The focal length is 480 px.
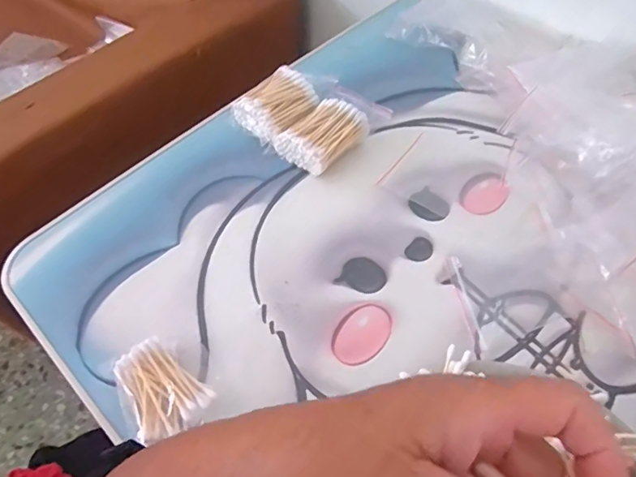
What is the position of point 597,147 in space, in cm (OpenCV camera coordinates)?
(23.4, -7.6, 39.7)

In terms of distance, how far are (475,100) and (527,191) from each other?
13.3 cm

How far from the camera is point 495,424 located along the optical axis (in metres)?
0.16

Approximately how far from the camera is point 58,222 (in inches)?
17.31

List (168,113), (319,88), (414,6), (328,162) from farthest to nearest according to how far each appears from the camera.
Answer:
(168,113)
(414,6)
(319,88)
(328,162)

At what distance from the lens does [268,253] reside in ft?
1.33

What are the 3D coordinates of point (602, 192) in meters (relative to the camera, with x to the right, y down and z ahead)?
(0.229, -0.037, 0.382)

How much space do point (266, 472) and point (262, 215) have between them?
0.941ft

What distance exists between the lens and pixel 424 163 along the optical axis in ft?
1.48

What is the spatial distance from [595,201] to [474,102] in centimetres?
17.0

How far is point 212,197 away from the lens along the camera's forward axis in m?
0.44

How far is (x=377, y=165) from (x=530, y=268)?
0.16 meters

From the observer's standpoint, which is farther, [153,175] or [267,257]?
[153,175]

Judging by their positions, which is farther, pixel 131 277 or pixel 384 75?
pixel 384 75

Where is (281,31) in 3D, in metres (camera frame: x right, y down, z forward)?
(-0.056, -0.313, 0.725)

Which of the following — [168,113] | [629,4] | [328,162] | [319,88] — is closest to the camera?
[328,162]

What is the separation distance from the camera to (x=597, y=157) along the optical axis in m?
0.40

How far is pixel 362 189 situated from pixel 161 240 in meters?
0.18

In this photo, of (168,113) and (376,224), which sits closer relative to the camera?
(376,224)

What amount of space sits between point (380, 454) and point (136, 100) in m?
0.59

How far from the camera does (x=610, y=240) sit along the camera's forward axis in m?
0.35

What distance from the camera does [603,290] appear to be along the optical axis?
0.34m

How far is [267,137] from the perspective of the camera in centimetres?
45.5
